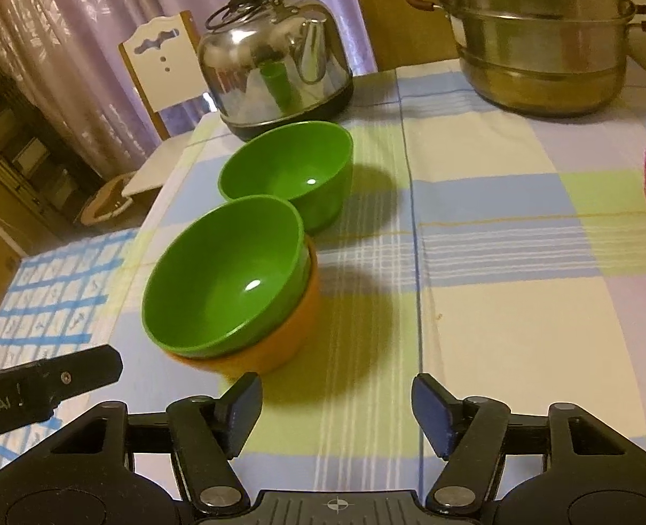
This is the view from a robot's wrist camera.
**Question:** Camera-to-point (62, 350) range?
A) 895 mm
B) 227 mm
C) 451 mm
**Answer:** A

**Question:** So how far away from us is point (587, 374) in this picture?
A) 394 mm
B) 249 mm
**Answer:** B

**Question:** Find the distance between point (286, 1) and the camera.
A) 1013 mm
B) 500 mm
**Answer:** B

